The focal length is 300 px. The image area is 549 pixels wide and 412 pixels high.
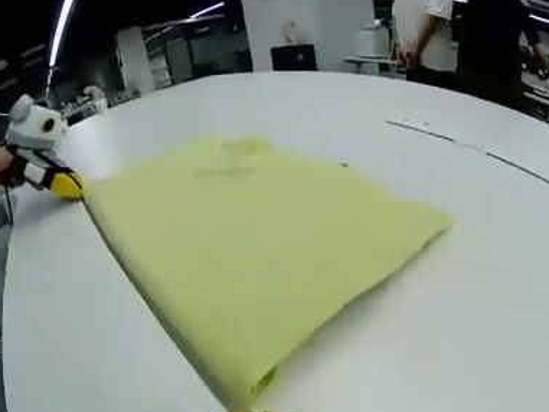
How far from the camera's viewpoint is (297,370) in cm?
12.4

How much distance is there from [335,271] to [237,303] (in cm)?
5.9

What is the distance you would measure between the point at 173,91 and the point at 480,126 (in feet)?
4.113

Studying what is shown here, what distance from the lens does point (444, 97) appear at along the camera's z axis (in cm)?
73.7

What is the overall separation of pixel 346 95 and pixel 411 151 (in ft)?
1.316

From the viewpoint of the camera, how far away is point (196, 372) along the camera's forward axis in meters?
0.126

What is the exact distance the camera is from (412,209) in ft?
0.739

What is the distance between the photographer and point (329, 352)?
5.18 inches

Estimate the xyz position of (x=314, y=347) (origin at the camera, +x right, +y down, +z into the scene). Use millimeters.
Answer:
(21, 68, 135)

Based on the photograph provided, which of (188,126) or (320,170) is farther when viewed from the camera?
(188,126)

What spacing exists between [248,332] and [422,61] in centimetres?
156.4

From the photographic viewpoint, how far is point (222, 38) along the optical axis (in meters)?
4.632

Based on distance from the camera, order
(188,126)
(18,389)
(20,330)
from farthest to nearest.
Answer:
(188,126)
(20,330)
(18,389)

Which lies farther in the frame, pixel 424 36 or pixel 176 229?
pixel 424 36

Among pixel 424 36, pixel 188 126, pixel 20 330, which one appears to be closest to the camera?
pixel 20 330

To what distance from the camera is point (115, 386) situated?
11.9 centimetres

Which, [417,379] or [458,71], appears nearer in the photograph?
[417,379]

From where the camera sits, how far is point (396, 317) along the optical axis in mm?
145

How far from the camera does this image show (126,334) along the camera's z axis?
149 millimetres

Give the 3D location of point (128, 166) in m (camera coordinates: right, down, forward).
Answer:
(-0.212, -0.067, 0.414)

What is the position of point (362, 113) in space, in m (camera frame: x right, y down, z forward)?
(0.163, -0.178, 0.534)

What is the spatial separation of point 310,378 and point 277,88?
87.3 centimetres

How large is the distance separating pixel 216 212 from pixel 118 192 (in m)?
0.158
